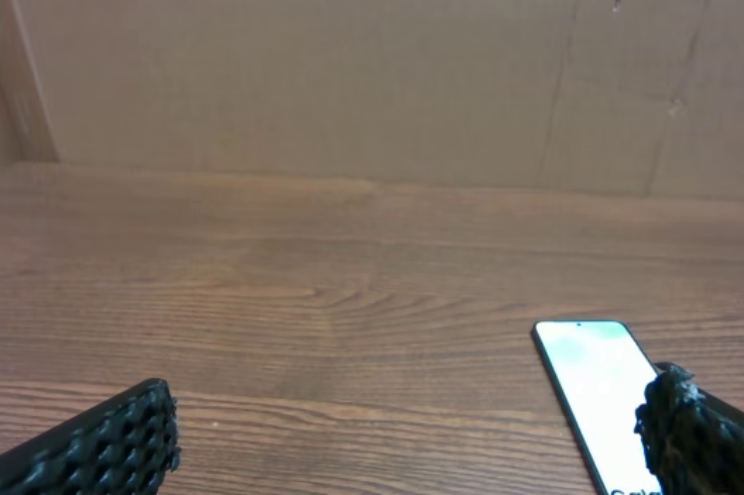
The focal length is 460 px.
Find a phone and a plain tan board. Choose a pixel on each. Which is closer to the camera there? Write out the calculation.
Phone: pixel (600, 368), depth ≈ 32.3 cm
Plain tan board: pixel (340, 81), depth ≈ 56.8 cm
Compare the depths: 32.3 < 56.8
Answer: phone
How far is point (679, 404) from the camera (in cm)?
8.3
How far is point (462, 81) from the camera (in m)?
0.561
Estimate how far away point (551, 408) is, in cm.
30.2
